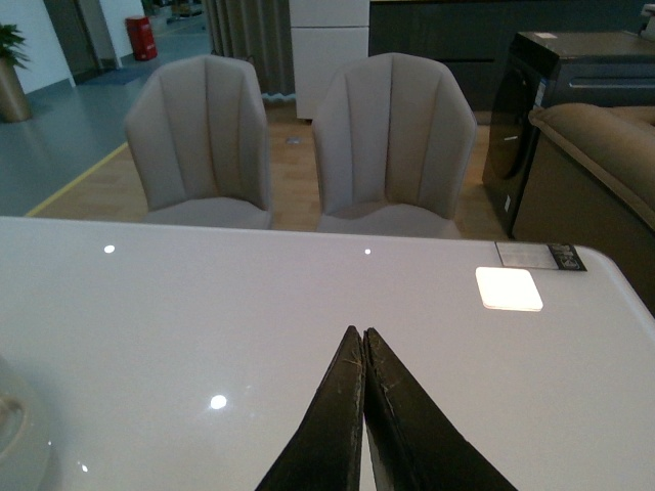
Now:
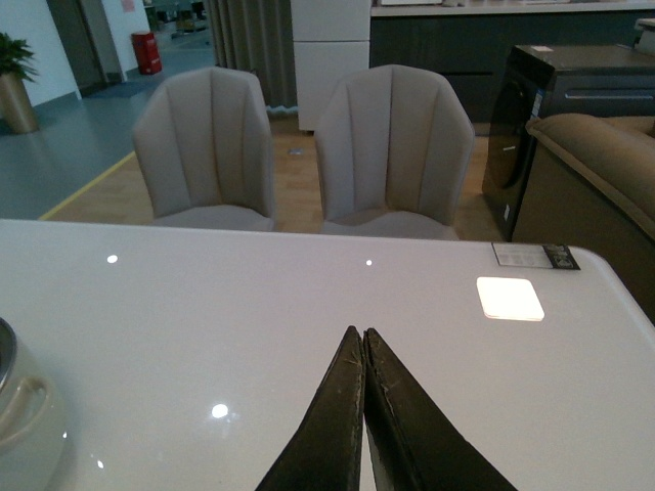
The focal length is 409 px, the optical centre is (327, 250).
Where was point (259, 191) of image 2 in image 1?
[255, 184]
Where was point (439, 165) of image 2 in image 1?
[440, 157]
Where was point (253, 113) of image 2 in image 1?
[249, 103]
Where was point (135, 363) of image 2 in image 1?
[125, 370]
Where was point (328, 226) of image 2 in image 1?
[326, 219]
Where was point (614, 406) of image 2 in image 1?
[622, 417]
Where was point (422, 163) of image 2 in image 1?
[422, 155]
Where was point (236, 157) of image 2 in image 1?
[232, 148]
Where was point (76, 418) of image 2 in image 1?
[62, 431]
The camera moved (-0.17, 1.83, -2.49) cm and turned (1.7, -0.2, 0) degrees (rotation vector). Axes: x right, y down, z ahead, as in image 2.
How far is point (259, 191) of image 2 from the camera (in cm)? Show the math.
Same point in image 1: (255, 184)
Lens distortion: small
Corrected for the turn = (255, 184) rotated by (-1.7, 0.2, 0) degrees = (257, 196)
Disparity in y = 196 - 191 = 5 px, too small to triangulate
Estimated depth ≈ 134.2 cm
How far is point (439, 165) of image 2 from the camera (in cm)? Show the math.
Same point in image 1: (440, 157)
Lens distortion: small
Corrected for the turn = (440, 157) rotated by (-1.7, 0.2, 0) degrees = (441, 170)
Disparity in y = 170 - 165 = 5 px, too small to triangulate
Estimated depth ≈ 118.0 cm
